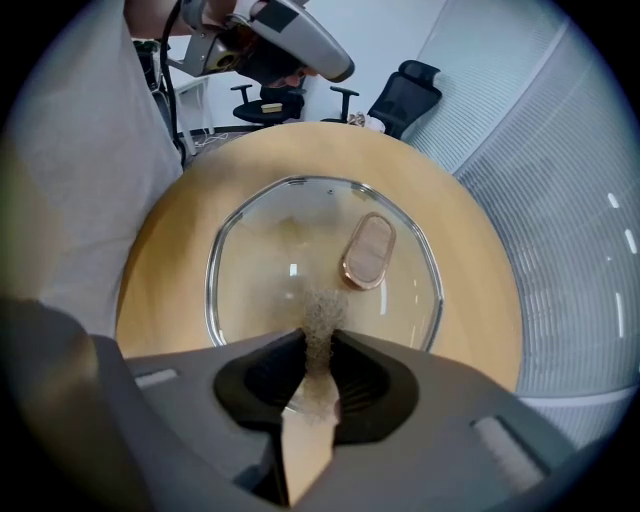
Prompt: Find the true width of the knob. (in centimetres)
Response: 3.5

